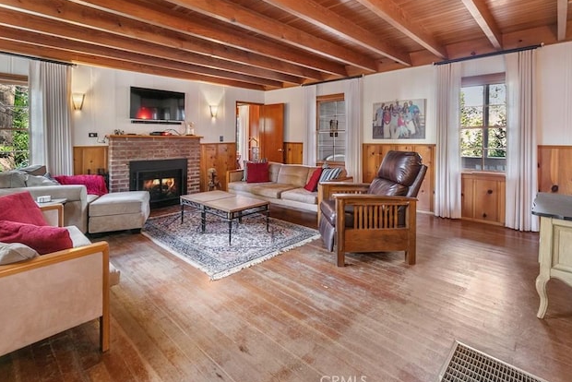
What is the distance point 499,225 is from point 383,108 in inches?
103

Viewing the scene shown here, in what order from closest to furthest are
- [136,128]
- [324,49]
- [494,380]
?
[494,380] → [324,49] → [136,128]

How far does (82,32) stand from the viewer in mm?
3835

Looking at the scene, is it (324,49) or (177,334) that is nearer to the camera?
(177,334)

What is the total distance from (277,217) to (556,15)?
14.0 ft

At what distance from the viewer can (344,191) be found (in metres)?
4.04

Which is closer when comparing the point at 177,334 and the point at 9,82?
the point at 177,334

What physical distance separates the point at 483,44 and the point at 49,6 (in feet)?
17.5

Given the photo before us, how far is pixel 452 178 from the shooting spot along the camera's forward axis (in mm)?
4837

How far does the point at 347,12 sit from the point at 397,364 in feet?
11.3

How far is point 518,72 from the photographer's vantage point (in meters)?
4.16

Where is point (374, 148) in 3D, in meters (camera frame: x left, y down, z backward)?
(-1.63, -0.79, -5.82)

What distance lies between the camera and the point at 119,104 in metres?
5.50

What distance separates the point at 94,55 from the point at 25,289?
4.53 meters

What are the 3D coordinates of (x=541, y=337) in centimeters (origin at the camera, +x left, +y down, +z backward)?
(-157, 90, -193)

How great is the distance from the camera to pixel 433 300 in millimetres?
2391

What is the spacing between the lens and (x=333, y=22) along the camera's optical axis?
3.45 metres

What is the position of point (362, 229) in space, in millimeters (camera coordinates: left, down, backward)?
(-745, 375, -3077)

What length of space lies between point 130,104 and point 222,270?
13.5 feet

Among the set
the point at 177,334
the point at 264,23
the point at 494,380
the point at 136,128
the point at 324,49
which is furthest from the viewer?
the point at 136,128

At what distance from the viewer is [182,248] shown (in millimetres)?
3472

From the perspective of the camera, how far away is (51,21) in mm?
3634

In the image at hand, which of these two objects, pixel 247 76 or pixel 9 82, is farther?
pixel 247 76
